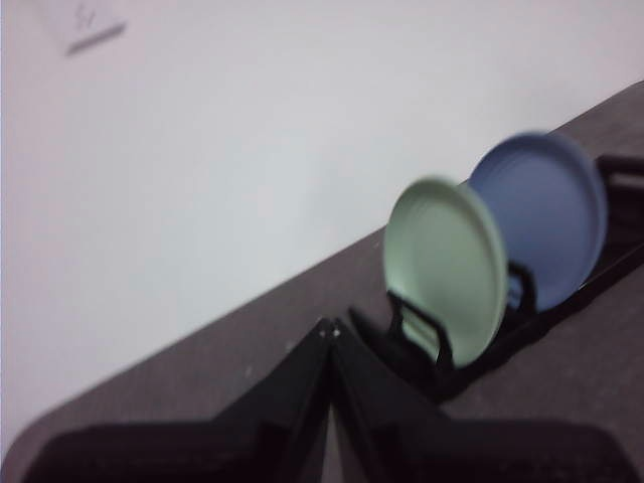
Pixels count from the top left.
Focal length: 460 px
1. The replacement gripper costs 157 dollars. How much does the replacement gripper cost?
157 dollars
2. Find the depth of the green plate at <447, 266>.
48.6 cm.
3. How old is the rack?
Can't tell from the photo.
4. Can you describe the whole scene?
A light green plate and a blue plate stand upright in a black rack on a dark grey surface. Behind them is a plain pale background, and the view is tilted. Dark gripper fingers reach in from the bottom of the image.
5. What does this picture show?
It shows a green plate and a blue plate standing in a black rack on a dark surface, with a dark gripper at the bottom edge.
